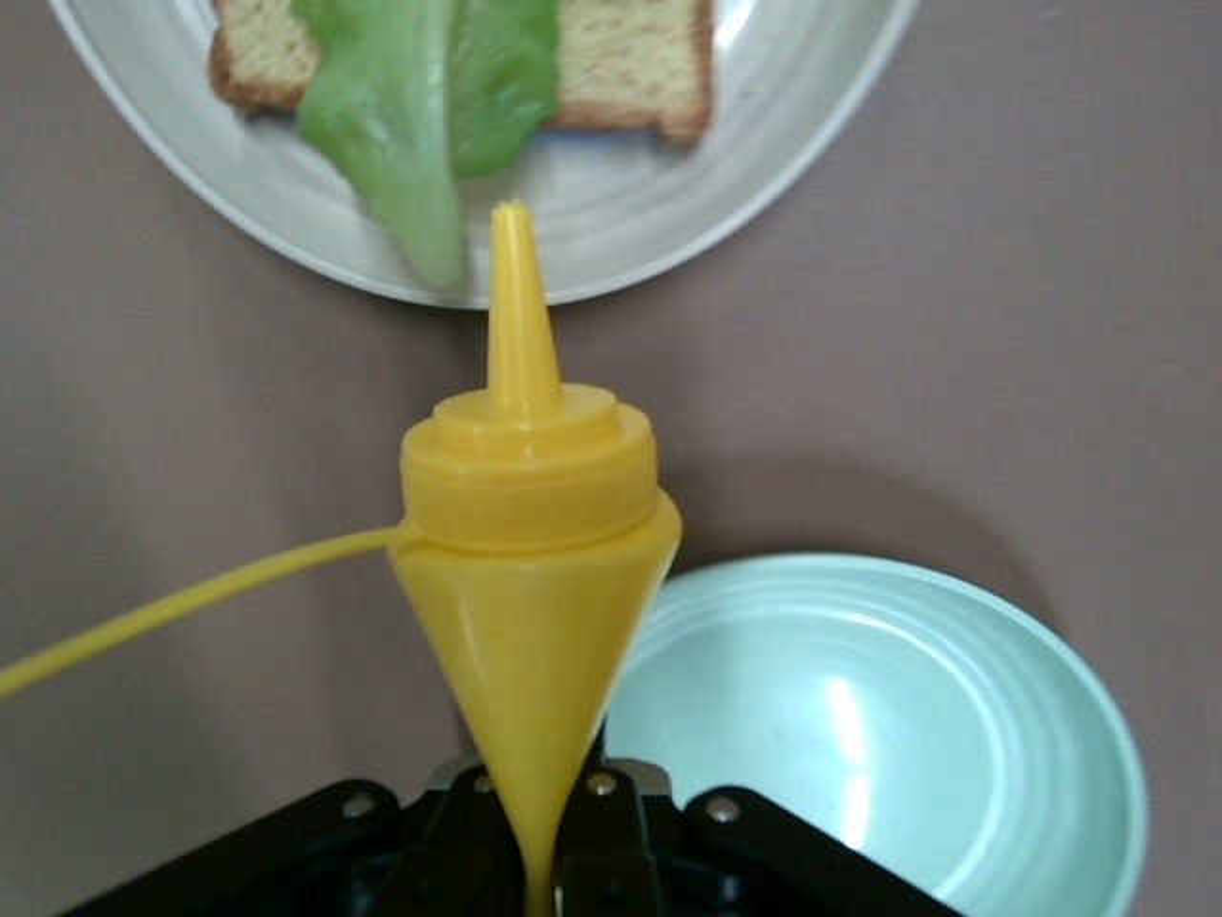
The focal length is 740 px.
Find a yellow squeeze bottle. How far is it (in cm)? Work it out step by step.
Position in the image: (531, 562)
Edges: (406, 520), (648, 602)
Span in pixels = √((648 − 406)² + (602 − 520)²) = 256 px
True span ≈ 3.7 cm
Depth = focal length × true span ÷ span in pixels = 740 × 3.7 ÷ 256 = 10.7 cm
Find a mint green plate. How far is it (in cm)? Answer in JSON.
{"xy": [881, 696], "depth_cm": 22.8}
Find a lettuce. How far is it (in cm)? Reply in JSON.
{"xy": [430, 90], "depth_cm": 13.4}
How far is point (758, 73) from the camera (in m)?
0.174
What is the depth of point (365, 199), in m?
0.144
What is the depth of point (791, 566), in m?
0.197
